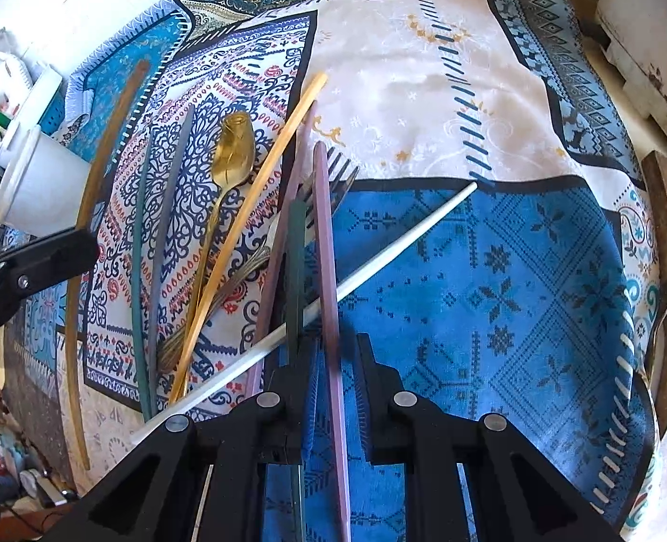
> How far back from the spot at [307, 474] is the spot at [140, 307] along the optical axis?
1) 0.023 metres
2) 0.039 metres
2) 0.039 metres
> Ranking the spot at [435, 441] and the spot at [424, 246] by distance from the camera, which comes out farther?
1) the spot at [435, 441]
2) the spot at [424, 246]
2) the spot at [424, 246]
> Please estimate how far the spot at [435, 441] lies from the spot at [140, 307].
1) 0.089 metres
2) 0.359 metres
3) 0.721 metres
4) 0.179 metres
4) 0.179 metres
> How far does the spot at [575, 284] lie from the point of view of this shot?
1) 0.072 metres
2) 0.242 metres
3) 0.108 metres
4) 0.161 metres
3) 0.108 metres
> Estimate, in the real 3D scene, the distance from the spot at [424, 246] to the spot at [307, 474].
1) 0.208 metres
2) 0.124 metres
2) 0.124 metres
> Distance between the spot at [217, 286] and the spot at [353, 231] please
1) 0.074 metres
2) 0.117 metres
1) 0.074 metres
